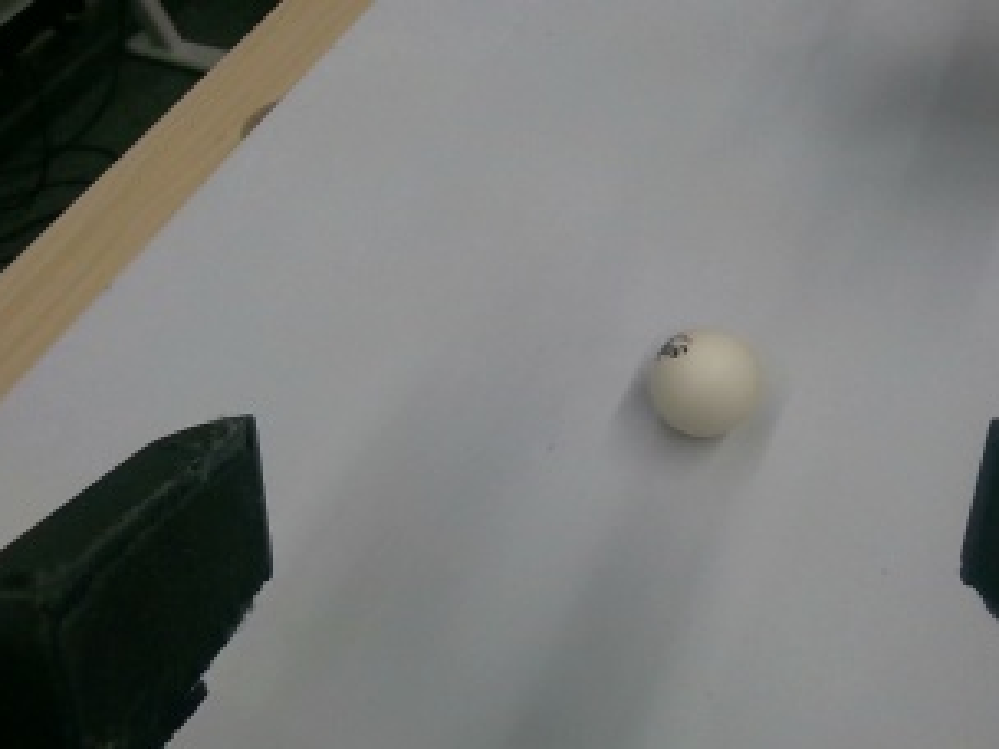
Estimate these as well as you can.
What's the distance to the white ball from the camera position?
9.6 inches

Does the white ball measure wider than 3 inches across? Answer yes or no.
no

